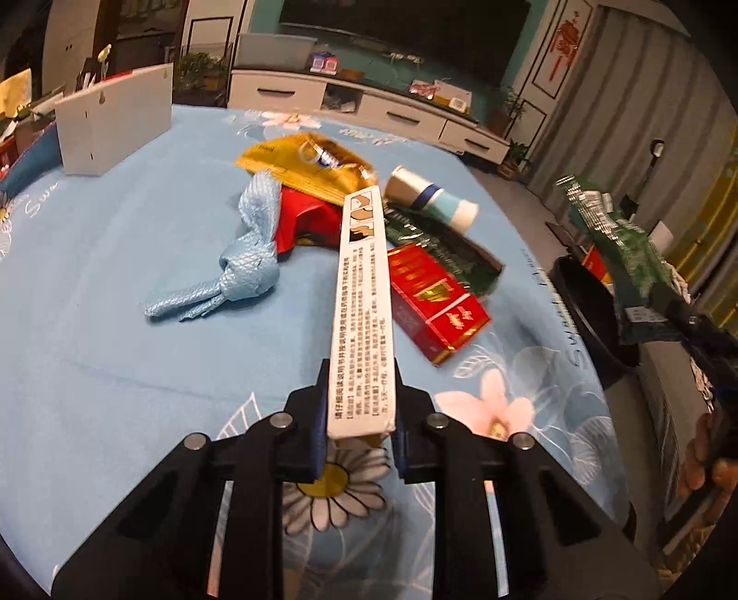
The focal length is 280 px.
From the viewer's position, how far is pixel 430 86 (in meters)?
1.629

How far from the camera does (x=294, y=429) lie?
0.075m

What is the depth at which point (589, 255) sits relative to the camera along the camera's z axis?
997mm

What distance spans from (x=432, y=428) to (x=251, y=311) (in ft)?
0.453

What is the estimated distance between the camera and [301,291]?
7.69 inches

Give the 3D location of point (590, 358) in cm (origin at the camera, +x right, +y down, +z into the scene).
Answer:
(26.8, 7.1, 23.8)

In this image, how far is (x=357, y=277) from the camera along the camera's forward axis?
0.120 m

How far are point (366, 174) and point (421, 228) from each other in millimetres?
72

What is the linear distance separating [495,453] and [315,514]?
0.097 m

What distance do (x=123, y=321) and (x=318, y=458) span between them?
162mm

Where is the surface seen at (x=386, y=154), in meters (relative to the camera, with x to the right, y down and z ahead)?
(0.048, -0.232, 0.418)

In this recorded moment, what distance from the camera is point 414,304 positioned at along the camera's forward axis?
0.185 m

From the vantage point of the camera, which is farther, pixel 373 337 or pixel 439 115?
pixel 439 115

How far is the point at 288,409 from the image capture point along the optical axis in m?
0.087

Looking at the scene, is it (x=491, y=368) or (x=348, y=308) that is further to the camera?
(x=491, y=368)

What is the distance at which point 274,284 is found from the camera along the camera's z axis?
0.179 metres

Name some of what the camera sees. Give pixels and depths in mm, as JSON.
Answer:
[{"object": "long white box", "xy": [364, 314], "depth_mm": 108}, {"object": "red pack", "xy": [433, 304], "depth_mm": 190}]
